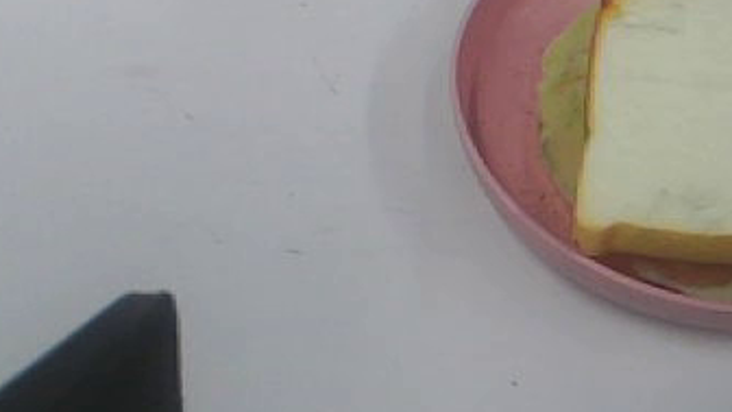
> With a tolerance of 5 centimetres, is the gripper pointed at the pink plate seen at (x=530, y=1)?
no
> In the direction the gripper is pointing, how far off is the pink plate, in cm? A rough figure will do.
36 centimetres
